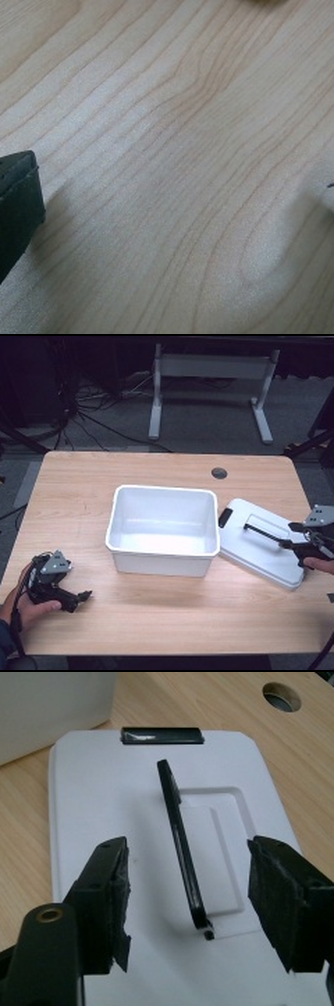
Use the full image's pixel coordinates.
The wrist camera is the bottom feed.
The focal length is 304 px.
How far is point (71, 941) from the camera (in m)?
0.06
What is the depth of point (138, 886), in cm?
19.1
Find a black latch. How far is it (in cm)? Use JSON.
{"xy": [162, 735], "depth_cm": 25.2}
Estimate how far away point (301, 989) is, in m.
0.18
